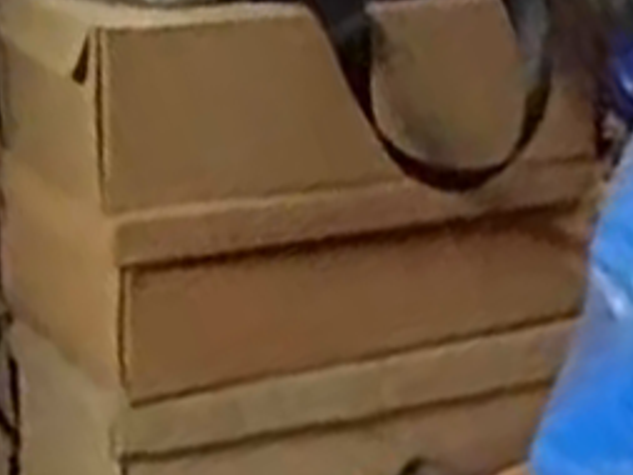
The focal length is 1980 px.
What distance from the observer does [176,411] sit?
1.08 m

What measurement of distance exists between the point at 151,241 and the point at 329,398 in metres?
0.15

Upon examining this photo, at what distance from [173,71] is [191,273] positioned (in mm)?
112

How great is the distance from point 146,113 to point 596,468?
0.32 m

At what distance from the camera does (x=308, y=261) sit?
3.600ft

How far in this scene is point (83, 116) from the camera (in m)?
1.03

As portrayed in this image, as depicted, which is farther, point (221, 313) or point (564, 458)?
point (221, 313)

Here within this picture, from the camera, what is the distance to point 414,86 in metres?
1.09

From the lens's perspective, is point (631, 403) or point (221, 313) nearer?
point (631, 403)

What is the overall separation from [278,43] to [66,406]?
0.757ft

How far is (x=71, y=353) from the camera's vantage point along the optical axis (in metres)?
1.07

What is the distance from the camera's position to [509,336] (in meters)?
1.16

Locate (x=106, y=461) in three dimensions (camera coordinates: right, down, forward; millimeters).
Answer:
(-114, 122, 1075)

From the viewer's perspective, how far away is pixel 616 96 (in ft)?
3.79

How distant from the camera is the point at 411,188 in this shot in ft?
3.65

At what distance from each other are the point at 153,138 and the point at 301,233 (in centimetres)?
10.9

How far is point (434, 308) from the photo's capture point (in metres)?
1.14

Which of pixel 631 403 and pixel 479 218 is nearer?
pixel 631 403

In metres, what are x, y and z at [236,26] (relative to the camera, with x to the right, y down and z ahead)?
(-0.042, -0.112, 1.048)

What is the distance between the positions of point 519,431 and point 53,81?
350 mm

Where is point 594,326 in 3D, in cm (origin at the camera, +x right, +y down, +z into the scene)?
(11.7, 3.7, 84.6)
